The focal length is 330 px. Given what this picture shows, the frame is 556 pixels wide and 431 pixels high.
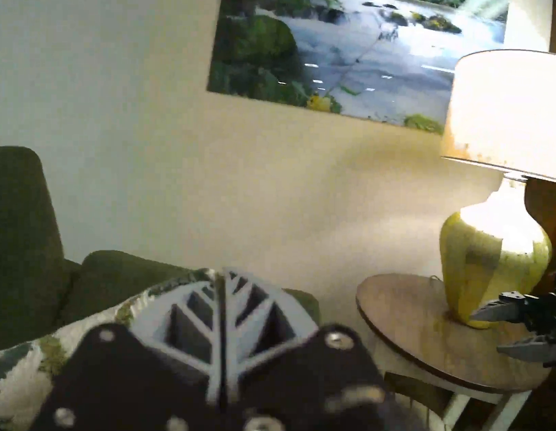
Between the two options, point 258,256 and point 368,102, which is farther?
point 258,256

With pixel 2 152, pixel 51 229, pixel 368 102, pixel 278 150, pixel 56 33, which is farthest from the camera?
pixel 278 150

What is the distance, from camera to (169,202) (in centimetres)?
161.8

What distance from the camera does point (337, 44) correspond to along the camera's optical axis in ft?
4.323

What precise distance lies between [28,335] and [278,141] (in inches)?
46.68

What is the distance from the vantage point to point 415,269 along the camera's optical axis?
1.523 meters

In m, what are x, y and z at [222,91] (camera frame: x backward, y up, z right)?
(-1.437, 0.556, -0.235)

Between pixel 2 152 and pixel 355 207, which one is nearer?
pixel 2 152

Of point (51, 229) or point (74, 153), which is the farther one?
point (74, 153)

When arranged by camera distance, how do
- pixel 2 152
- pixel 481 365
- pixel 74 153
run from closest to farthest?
pixel 2 152, pixel 481 365, pixel 74 153

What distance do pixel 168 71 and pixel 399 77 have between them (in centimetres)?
101.7

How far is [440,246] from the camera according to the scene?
3.332ft

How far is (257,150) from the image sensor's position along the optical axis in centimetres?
148.7

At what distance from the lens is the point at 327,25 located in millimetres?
1300

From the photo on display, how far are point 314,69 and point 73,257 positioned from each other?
1.322 m

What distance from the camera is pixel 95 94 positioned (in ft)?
3.804

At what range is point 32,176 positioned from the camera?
1.913 ft

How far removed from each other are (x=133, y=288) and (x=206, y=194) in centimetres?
102.7

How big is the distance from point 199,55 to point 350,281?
1240 mm

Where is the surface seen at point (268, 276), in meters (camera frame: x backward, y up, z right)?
(-1.639, -0.297, -0.037)

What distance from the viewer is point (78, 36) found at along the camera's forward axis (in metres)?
0.973

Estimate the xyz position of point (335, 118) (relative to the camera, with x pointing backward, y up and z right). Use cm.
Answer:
(-140.7, 40.6, 25.2)

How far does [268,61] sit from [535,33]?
109.9 centimetres
